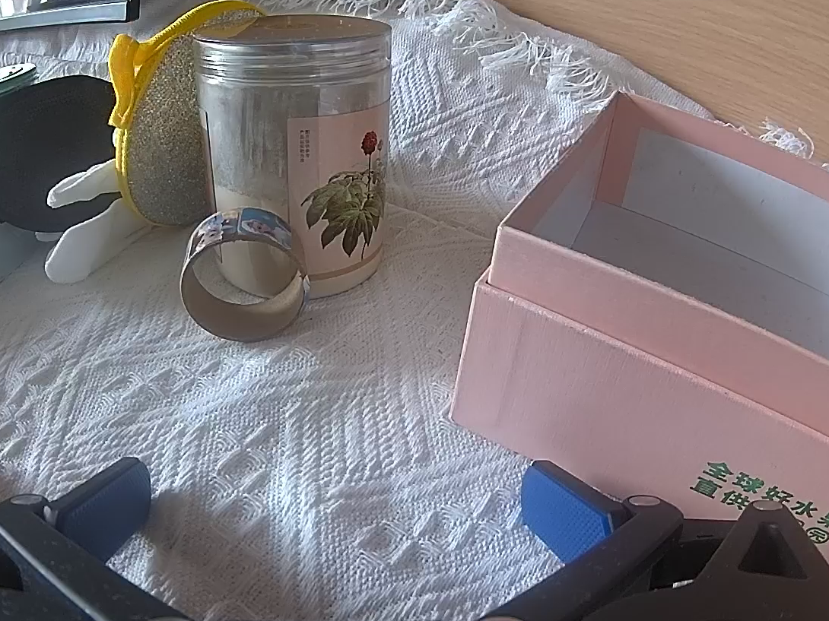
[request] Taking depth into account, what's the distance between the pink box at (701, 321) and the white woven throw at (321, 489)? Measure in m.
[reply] 0.106 meters
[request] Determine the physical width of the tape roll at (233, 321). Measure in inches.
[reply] 1.7 inches
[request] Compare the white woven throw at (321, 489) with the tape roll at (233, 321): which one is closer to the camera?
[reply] the white woven throw
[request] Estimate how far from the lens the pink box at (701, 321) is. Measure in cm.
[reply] 10.6 centimeters
